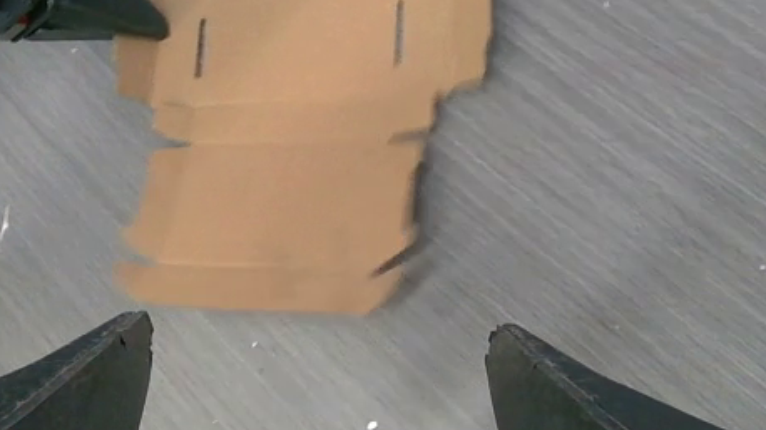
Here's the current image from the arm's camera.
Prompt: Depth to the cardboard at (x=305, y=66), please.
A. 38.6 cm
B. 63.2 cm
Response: A. 38.6 cm

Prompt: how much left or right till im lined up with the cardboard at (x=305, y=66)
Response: 1.2 cm to the left

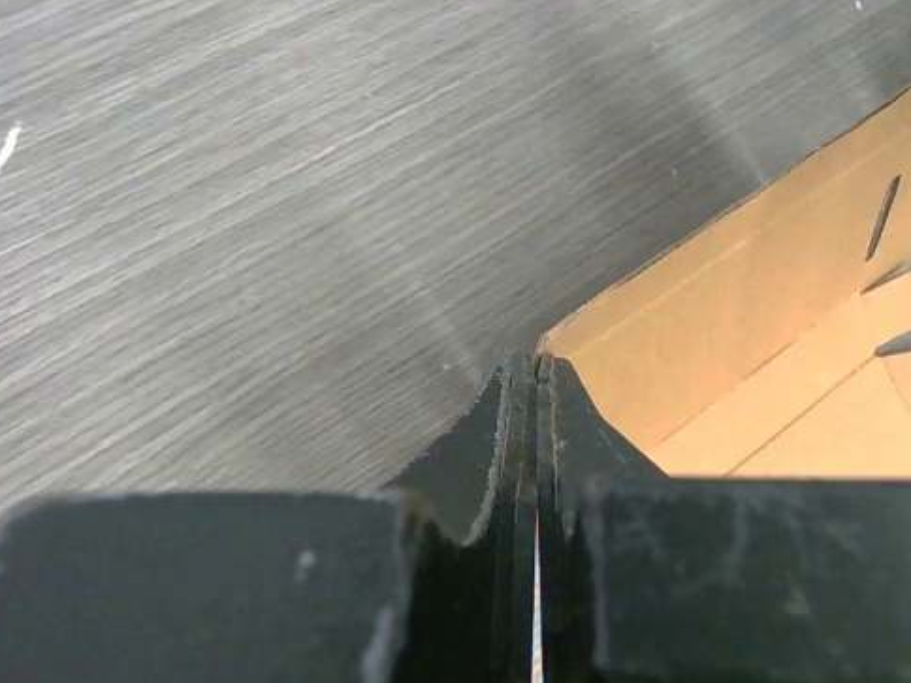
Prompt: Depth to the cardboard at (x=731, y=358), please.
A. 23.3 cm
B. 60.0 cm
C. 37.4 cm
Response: A. 23.3 cm

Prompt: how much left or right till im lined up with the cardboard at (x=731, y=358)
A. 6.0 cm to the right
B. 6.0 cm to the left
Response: A. 6.0 cm to the right

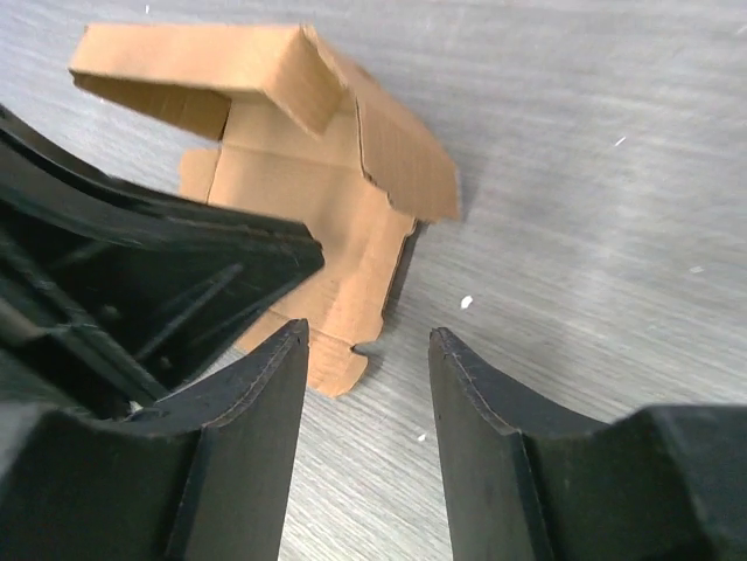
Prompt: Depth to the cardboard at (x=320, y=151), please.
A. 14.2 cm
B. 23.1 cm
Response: B. 23.1 cm

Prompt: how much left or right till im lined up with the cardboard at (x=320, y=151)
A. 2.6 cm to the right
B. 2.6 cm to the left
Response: B. 2.6 cm to the left

